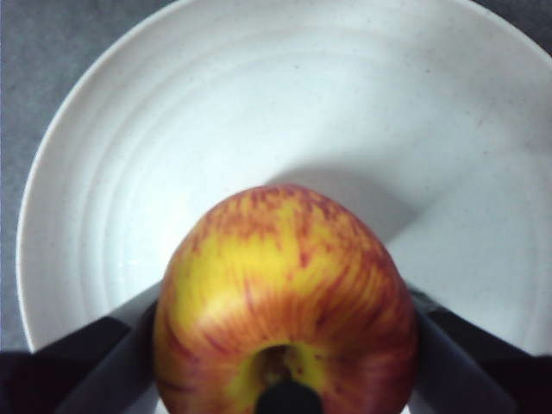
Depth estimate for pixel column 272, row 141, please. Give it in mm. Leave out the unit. 140
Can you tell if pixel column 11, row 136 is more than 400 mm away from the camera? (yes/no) No.
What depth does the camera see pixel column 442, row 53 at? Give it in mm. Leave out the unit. 120
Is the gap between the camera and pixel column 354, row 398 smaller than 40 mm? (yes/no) No.
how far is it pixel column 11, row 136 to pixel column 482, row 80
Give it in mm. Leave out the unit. 174
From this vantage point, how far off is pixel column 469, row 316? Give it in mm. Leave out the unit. 141
